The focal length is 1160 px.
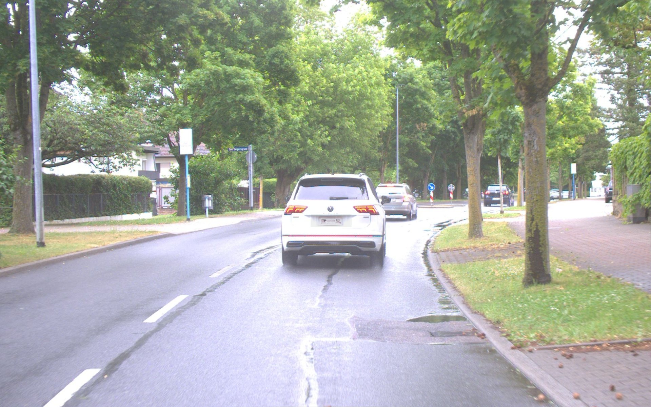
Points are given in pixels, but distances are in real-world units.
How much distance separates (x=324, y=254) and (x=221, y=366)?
9792 millimetres

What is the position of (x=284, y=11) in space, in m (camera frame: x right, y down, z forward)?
(-1.59, -7.63, 47.55)

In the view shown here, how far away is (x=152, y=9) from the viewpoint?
27.3 m

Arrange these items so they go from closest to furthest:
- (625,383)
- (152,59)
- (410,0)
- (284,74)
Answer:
(625,383) < (410,0) < (152,59) < (284,74)

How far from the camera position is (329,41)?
251 feet

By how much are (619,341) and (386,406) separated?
3.18m

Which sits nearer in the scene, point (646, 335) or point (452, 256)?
point (646, 335)

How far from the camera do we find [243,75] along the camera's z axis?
45197mm

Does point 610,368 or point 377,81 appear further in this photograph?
point 377,81

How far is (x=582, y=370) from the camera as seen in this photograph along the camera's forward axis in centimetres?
948

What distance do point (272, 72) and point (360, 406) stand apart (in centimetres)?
4158

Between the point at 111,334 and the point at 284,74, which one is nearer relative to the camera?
the point at 111,334

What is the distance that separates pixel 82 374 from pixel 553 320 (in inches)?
204

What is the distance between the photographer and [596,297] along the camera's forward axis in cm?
1356

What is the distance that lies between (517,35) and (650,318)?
3717mm

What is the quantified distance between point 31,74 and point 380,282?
35.9 feet

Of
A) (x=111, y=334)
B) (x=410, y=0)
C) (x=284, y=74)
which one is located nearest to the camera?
(x=111, y=334)

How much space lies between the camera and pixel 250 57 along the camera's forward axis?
46.7 meters

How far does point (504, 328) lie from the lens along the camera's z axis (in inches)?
477

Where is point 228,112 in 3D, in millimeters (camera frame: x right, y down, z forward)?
(-3858, -3496, 47104)

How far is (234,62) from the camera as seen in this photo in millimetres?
51014

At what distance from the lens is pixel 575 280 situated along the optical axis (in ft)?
51.5

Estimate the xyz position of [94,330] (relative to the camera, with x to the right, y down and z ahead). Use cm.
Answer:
(-235, 134, 1192)
